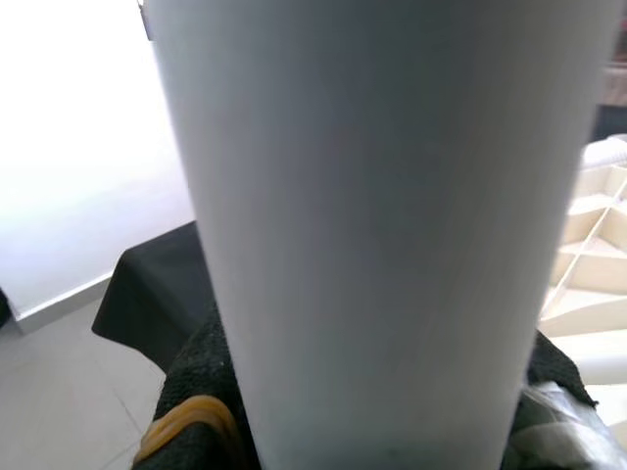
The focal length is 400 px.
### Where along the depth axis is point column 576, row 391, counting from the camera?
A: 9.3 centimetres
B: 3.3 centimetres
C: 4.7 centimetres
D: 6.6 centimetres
D

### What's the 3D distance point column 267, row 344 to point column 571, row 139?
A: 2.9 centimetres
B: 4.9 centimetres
B

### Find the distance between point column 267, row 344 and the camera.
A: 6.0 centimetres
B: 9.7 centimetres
A

